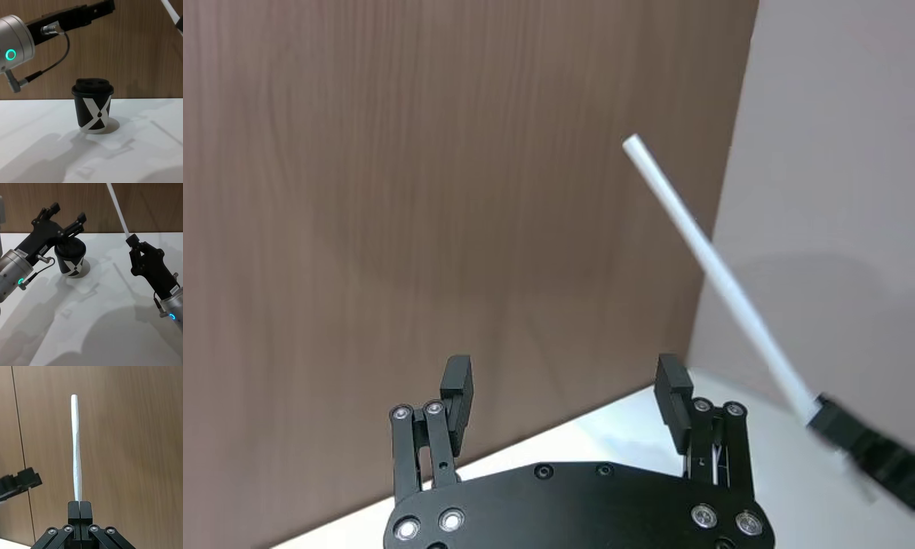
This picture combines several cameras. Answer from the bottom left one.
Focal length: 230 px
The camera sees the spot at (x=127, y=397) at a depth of 18.7 in.
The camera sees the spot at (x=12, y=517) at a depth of 31.1 in.
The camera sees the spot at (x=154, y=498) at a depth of 18.2 in.
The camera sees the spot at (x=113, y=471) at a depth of 20.2 in.
